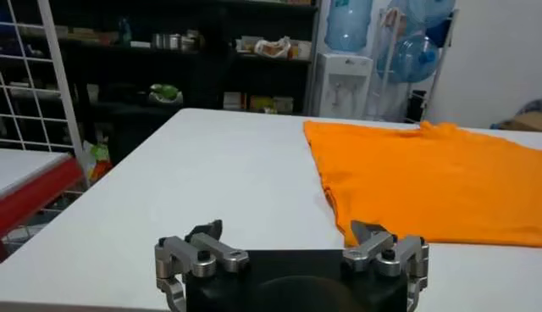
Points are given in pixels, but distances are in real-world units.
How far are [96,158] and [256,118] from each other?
57.75 inches

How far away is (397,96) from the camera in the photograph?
2.144 metres

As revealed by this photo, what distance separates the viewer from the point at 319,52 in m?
1.847

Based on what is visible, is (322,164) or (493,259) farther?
(322,164)

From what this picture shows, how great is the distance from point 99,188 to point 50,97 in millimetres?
1920

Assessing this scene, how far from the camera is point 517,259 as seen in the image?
12.25 inches

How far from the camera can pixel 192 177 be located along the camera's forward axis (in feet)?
1.416

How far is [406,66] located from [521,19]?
1.082 m

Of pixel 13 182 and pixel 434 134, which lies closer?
pixel 13 182

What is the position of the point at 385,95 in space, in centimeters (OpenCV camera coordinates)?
(86.7, -48.7, 214.2)

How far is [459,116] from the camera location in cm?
224.1

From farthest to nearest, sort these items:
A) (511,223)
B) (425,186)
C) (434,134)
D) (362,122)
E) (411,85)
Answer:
1. (411,85)
2. (362,122)
3. (434,134)
4. (425,186)
5. (511,223)

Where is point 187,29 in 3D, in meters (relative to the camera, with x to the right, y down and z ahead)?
(-0.590, -0.885, 1.898)

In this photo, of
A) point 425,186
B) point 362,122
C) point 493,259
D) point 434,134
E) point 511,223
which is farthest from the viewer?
point 362,122

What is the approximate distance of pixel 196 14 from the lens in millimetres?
1859

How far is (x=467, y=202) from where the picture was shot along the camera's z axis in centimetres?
40.9

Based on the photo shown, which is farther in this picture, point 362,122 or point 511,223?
point 362,122

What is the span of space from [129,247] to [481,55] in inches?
102.03

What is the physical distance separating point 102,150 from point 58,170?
4.980ft

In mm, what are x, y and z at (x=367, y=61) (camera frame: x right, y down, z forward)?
(574, -589, 1684)

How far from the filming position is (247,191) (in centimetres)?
40.9

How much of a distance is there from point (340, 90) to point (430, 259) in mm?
1578

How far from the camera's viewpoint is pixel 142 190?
0.389 meters
